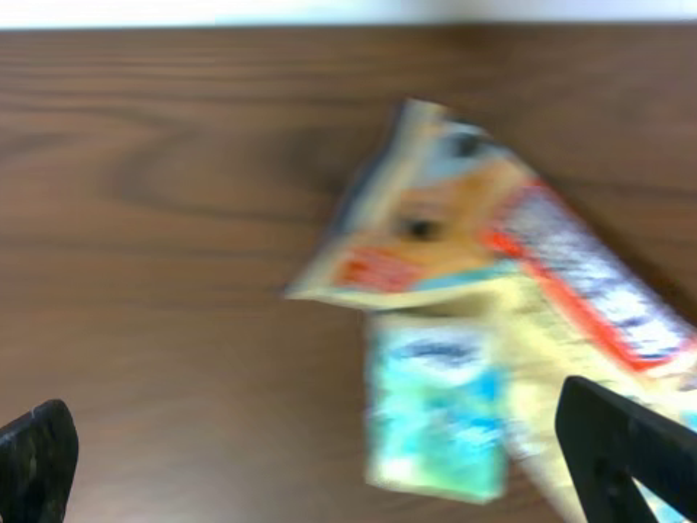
Measured from the camera, point (x=50, y=471) is 8 cm away.
Along the camera's viewing axis, point (x=568, y=128) is 28 cm out.
The z-distance from the camera to the teal packet @ (x=439, y=414) is 24 cm.
From the viewpoint of this photo, point (x=44, y=388) is 22 cm away.
The z-distance from the camera to point (x=5, y=225) is 24 cm.
Point (x=407, y=475) lies at roughly 24 cm from the camera.
